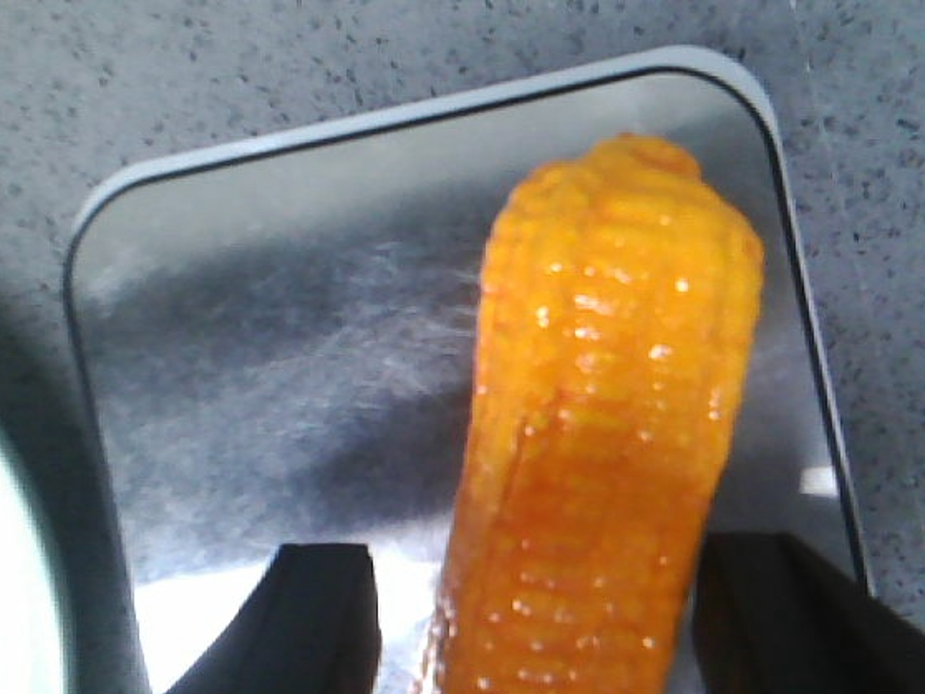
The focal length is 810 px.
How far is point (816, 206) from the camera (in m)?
0.188
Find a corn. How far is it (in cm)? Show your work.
Location: (624, 269)
Endpoints: (466, 455), (709, 498)
Size in pixels = sqrt((709 - 466)^2 + (498 - 455)^2) = 247 px
Physical size ≈ 3.6 cm
Depth = focal length * physical size / size in pixels = 810 * 3.6 / 247 = 11.8 cm
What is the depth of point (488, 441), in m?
0.118
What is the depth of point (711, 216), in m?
0.113
